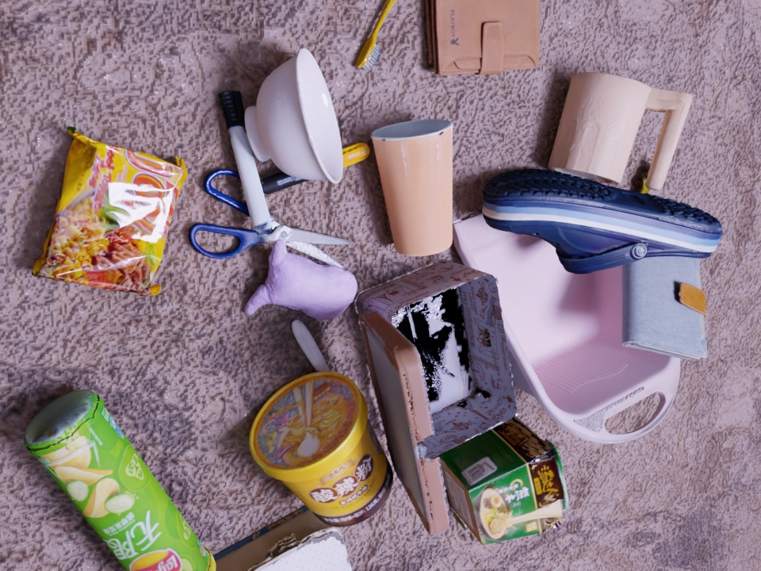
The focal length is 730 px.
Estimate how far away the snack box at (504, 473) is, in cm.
82.7
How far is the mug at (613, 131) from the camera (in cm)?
78.9
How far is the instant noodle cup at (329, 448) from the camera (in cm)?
71.3
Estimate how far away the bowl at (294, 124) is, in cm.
64.1
